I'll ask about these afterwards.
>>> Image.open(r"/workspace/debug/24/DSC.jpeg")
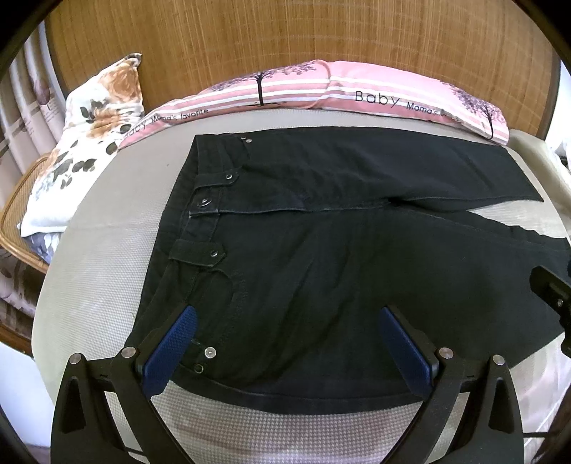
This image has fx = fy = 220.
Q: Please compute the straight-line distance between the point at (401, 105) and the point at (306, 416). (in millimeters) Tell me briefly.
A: About 515 millimeters.
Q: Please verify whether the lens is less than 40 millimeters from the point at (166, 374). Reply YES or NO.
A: NO
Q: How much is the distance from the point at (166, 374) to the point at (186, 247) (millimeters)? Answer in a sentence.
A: I'd say 158 millimeters.
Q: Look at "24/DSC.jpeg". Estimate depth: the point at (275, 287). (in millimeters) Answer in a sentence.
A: I'd say 189 millimeters.
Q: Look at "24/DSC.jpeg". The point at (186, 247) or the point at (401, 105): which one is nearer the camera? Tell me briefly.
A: the point at (186, 247)
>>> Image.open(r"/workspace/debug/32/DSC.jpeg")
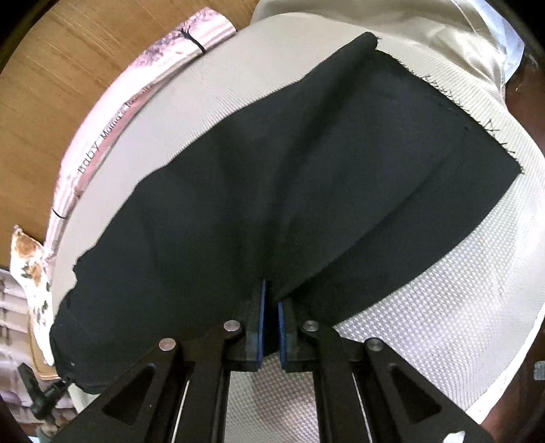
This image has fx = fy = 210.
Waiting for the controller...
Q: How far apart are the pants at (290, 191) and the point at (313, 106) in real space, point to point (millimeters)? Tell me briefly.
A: Roughly 68 millimeters in a straight line.
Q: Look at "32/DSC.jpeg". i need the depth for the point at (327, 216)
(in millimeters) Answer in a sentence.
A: Its depth is about 120 millimeters.
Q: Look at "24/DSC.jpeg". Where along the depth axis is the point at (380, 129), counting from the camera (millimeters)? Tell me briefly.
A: 339 millimeters.
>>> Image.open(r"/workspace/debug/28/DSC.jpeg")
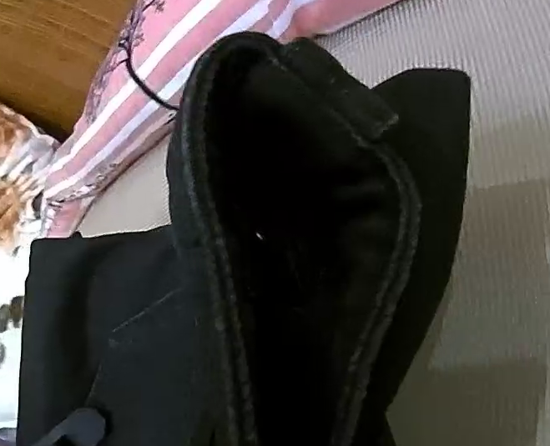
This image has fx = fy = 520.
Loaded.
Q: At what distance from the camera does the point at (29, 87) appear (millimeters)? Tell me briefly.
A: 656 millimeters, roughly.
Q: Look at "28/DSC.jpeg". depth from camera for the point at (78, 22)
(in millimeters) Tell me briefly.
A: 537 millimeters.
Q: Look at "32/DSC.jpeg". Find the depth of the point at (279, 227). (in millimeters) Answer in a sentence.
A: It's about 131 millimeters away.
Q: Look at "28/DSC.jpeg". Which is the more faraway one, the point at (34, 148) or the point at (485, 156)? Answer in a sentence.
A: The point at (34, 148) is the more distant one.
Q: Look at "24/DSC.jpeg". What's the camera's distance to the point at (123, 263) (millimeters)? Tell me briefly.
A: Estimated at 226 millimeters.
